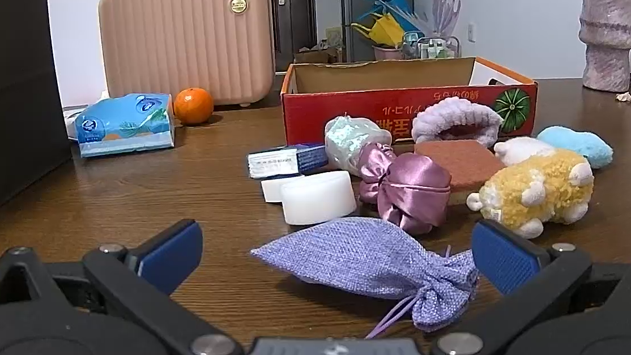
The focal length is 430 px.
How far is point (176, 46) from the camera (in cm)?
66.3
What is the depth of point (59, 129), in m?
0.477
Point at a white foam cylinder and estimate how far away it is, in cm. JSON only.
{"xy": [317, 199], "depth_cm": 32.1}
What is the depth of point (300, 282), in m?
0.272
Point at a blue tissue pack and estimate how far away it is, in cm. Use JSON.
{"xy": [135, 122], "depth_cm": 50.7}
